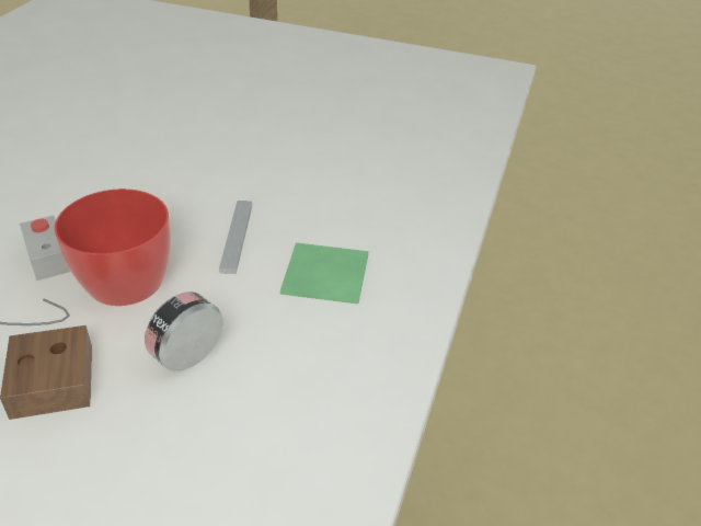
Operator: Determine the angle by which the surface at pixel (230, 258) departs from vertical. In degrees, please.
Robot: 90
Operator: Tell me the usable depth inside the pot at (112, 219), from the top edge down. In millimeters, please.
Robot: 93
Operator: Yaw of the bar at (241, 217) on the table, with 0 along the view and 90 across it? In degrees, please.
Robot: 0
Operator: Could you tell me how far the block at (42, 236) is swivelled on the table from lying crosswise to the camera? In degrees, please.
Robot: 62
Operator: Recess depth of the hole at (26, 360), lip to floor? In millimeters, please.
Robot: 5
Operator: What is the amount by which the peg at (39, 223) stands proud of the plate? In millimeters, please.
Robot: 6
